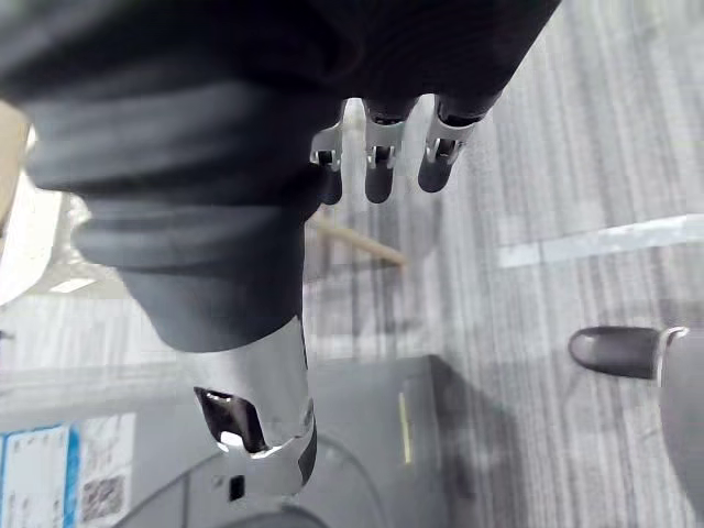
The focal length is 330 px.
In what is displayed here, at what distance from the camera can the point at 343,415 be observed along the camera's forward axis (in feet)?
1.287

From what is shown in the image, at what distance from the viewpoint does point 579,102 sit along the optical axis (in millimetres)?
566

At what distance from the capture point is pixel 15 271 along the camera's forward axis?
384 mm

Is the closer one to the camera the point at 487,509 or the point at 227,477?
the point at 227,477

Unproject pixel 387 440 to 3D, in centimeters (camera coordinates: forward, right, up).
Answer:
(46.3, 6.2, -23.0)

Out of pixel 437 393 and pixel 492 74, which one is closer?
pixel 492 74

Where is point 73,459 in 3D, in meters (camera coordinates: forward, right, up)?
(0.188, -0.154, -0.105)

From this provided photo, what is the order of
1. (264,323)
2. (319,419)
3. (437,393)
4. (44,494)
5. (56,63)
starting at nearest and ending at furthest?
(56,63) → (264,323) → (44,494) → (319,419) → (437,393)

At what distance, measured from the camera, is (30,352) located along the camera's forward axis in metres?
0.369

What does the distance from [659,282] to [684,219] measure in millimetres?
96

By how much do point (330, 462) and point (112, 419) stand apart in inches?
8.97

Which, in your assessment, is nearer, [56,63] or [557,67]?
[56,63]

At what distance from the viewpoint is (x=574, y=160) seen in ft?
1.831

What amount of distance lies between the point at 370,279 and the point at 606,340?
0.423 m

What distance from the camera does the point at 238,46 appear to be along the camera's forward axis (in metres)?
0.040

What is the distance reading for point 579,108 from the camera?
0.565 meters

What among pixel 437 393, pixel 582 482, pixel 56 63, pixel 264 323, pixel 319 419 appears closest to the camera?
pixel 56 63

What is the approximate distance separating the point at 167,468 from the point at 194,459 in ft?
0.065

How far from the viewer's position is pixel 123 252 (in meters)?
0.054

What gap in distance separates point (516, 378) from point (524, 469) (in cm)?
13.7

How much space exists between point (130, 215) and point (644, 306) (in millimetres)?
633

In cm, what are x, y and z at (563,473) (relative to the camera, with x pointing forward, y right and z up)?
(49.4, 32.9, -29.6)

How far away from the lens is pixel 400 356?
67.4 cm
